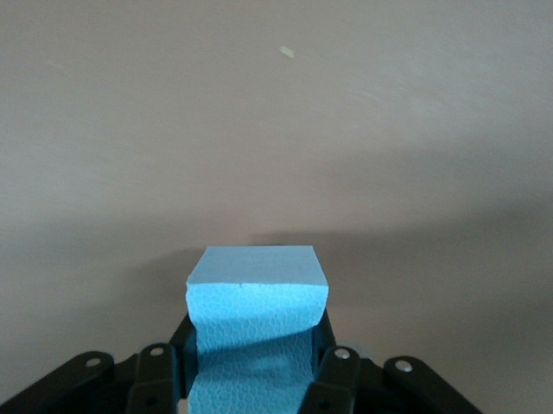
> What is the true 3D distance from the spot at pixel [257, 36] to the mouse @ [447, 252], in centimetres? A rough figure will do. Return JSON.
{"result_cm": null}
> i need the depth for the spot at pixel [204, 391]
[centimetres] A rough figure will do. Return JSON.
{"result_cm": 14}
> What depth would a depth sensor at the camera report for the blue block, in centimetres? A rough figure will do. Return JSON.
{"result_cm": 14}
